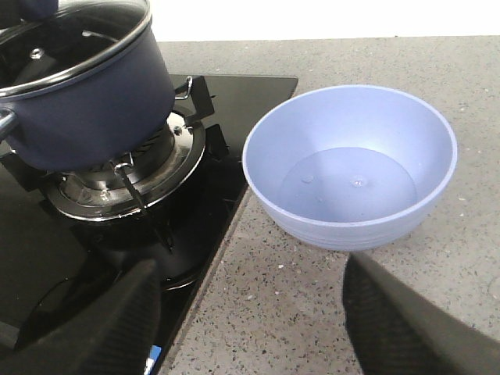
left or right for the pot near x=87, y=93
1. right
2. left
2
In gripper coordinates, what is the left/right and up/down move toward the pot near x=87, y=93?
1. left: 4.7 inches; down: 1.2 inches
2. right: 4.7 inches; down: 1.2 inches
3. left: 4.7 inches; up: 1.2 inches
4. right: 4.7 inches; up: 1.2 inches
3
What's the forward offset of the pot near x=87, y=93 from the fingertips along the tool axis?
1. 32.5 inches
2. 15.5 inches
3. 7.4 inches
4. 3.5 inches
3
